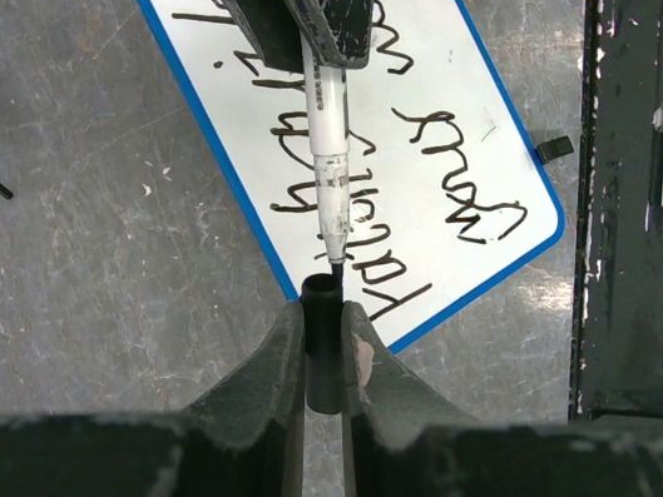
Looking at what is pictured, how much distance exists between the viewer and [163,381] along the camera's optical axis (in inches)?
19.52

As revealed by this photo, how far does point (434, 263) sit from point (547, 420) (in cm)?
19.4

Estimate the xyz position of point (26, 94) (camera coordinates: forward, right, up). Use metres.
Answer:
(0.484, -0.275, 0.139)

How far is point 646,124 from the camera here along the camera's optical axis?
0.38m

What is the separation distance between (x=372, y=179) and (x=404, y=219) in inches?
1.19

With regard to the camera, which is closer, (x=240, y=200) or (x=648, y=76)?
(x=240, y=200)

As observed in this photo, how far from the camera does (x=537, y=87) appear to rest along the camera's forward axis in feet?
1.28

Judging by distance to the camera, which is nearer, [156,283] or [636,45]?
[636,45]

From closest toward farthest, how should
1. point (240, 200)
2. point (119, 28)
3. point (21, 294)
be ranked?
point (240, 200)
point (119, 28)
point (21, 294)

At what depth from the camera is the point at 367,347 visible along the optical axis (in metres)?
0.11

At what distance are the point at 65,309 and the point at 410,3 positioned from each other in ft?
1.33

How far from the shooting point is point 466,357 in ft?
1.42

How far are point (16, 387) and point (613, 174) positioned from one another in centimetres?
57.0

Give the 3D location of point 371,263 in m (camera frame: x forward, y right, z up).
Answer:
(0.306, 0.023, -0.008)

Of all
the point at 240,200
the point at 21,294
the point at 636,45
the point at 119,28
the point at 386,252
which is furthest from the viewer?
the point at 21,294

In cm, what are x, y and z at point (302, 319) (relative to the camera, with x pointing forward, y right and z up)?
(12.7, -0.7, -1.7)

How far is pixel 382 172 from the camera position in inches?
12.61

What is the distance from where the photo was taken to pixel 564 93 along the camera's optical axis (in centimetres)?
38.7

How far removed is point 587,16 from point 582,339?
235 mm

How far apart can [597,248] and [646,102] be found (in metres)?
0.11

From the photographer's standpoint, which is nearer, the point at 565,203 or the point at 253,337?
the point at 565,203

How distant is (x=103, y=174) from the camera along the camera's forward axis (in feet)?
1.57

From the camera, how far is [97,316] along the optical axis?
50.1 cm
